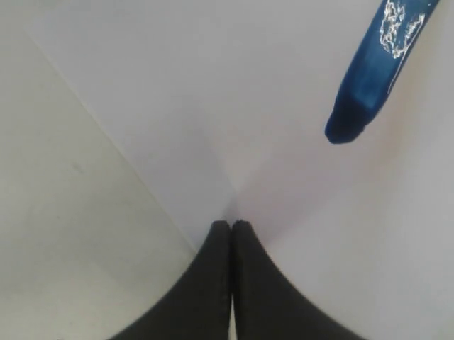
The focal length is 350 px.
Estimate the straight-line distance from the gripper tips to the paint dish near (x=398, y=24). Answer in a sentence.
Distance is 116mm.

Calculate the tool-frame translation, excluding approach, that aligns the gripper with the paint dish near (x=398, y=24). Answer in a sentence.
The sideways and vertical offset from the gripper's axis to the paint dish near (x=398, y=24) is 71mm to the right and 71mm up.

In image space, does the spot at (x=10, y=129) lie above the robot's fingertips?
Yes.

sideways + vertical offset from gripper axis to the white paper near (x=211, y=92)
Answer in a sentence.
Move the gripper 7mm to the left and 49mm up.

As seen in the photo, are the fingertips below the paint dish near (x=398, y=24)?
Yes.

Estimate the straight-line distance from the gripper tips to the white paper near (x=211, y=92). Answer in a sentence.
Distance is 54mm.

